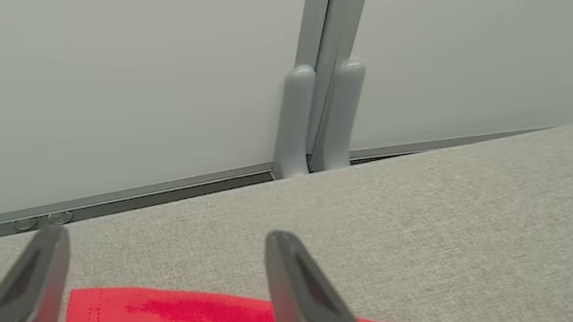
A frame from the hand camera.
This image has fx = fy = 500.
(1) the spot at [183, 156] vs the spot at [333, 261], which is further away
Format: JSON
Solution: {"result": "spot at [183, 156]"}
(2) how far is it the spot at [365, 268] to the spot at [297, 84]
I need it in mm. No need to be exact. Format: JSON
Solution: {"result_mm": 405}
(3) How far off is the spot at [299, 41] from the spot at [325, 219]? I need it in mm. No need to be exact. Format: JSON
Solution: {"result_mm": 350}
